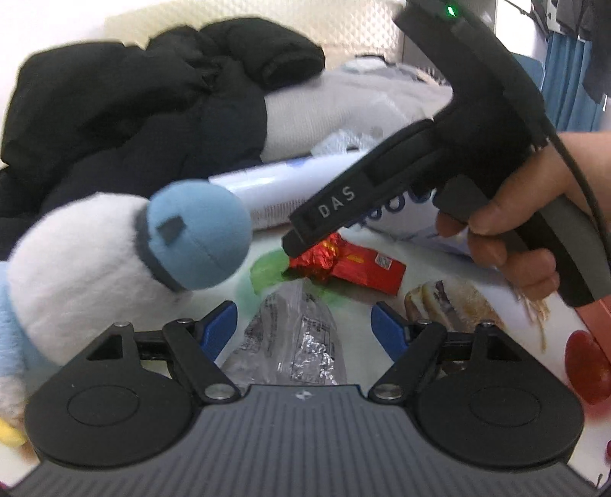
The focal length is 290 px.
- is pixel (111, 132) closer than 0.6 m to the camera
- yes
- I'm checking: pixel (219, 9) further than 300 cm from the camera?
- no
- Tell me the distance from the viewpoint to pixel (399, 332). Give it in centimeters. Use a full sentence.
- From the lens, pixel (399, 332) is about 10.6 cm away.
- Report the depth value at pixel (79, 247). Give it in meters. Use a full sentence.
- From the lens, pixel (79, 247) is about 0.108 m away.
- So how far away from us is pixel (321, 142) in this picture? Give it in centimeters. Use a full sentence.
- Along the camera's viewing axis, pixel (321, 142) is 38.1 cm out.
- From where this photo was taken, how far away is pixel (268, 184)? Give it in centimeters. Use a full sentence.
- The estimated depth of pixel (268, 184) from the camera is 25.2 cm.
